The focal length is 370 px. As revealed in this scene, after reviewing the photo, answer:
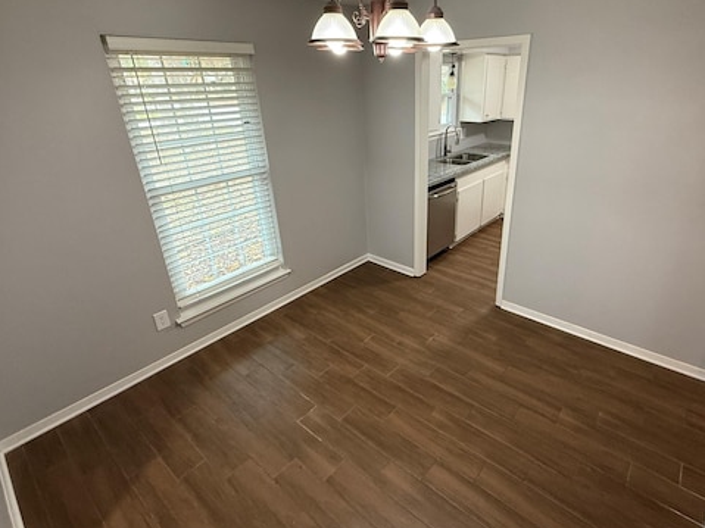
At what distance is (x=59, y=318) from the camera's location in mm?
2195

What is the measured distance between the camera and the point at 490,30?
2181mm

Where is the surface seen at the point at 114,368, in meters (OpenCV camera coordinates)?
(-1.40, 0.61, 2.47)

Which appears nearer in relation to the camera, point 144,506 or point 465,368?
point 144,506

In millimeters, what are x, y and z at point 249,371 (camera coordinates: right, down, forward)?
(-642, 692, 2573)

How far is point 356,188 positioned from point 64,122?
6.82ft

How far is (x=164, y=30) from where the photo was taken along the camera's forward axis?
2.07 metres

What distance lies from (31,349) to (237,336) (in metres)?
1.11

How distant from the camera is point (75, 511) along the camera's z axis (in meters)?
1.88

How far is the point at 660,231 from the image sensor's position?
1.94 metres

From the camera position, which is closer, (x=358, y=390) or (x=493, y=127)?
(x=358, y=390)

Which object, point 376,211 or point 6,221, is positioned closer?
point 6,221

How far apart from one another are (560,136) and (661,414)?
1721 mm

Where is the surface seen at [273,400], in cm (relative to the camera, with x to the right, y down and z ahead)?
(-44, 80, 232)

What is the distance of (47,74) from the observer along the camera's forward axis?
1837 millimetres

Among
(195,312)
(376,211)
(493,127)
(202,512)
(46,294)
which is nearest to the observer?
(202,512)

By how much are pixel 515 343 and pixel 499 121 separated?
361 cm

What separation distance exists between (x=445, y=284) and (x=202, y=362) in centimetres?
203

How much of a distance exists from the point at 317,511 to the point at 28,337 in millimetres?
1690

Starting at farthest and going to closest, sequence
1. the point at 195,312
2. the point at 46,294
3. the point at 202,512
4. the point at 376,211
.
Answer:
the point at 376,211 → the point at 195,312 → the point at 46,294 → the point at 202,512

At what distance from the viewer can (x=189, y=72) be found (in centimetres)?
223

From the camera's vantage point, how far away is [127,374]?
8.32ft

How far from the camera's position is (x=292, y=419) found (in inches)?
85.9
